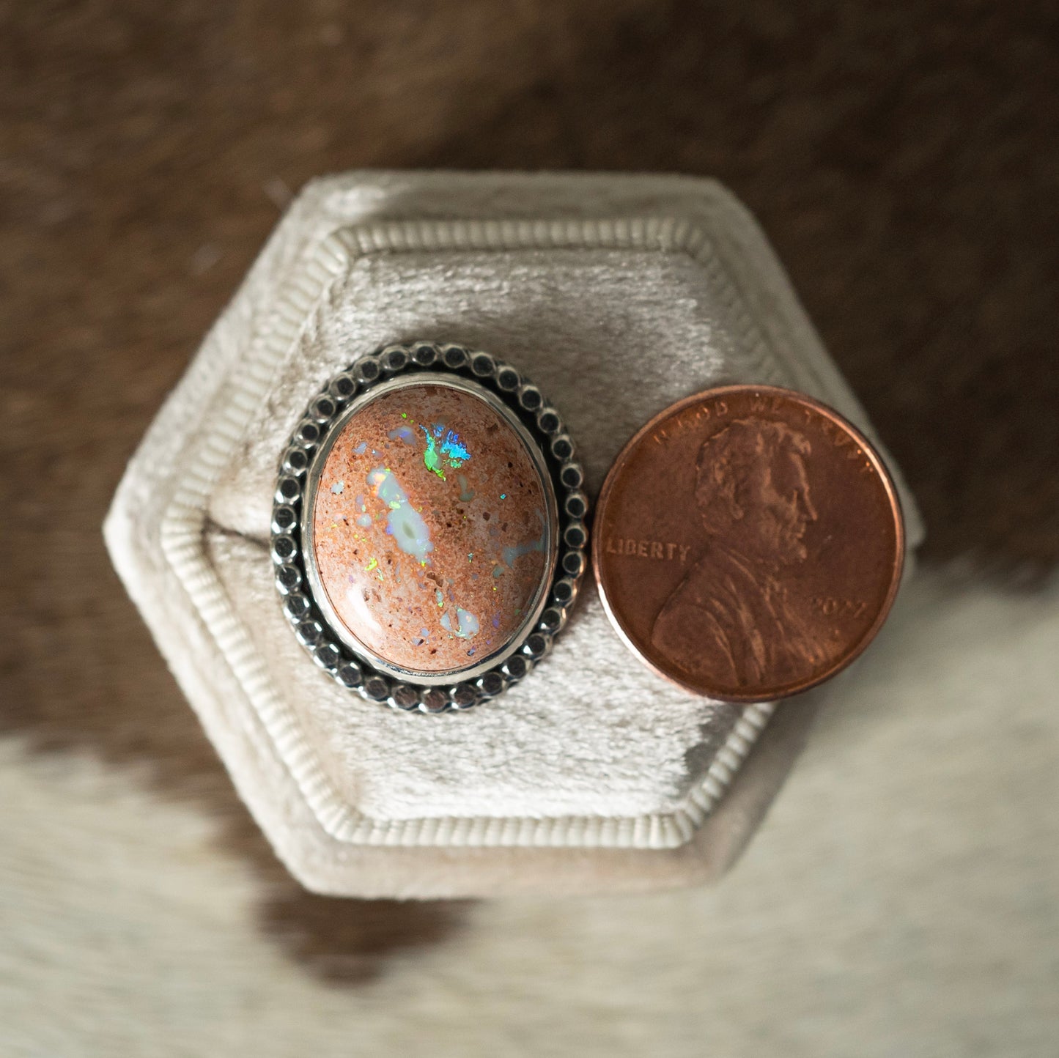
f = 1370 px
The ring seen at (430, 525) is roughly 0.02m across.
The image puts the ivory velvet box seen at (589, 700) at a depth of 0.09m.
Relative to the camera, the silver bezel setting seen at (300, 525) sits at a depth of 0.08m.
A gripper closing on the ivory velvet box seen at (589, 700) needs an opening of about 0.05m.
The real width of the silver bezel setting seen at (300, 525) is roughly 0.02m.
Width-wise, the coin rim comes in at 0.02m.
